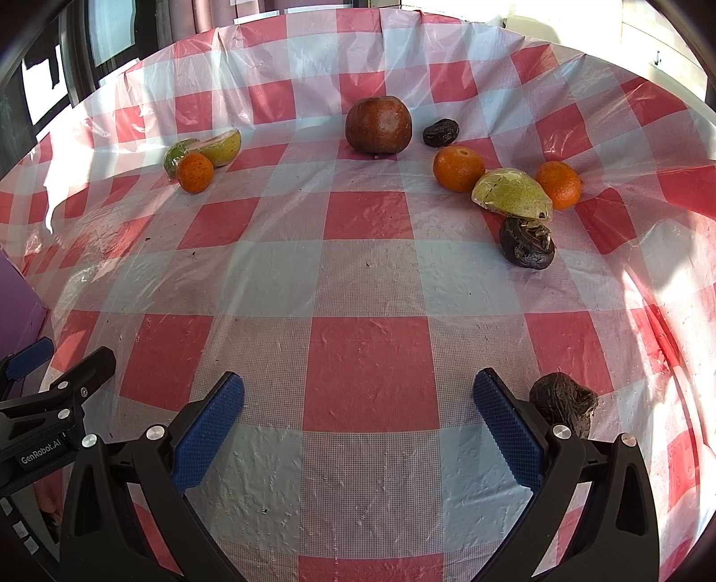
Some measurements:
Question: Of the point at (537, 206) and the red-and-white checked tablecloth @ (367, 372), which lies nearer to the camera?
Answer: The red-and-white checked tablecloth @ (367, 372).

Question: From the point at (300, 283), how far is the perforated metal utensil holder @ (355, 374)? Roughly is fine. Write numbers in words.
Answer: Not in the image.

Question: How far is the wrapped yellow-green wedge @ (222, 146) from where the picture was taken? Roughly is fine. Write numbers in words.
Answer: Two hundred thirteen millimetres.

Question: I'd like the distance from the camera to the point at (396, 81). Roughly is fine. Write numbers in words.
Answer: Two hundred forty-nine millimetres.

Question: Point to a small dark wrinkled fruit.
Answer: (441, 132)

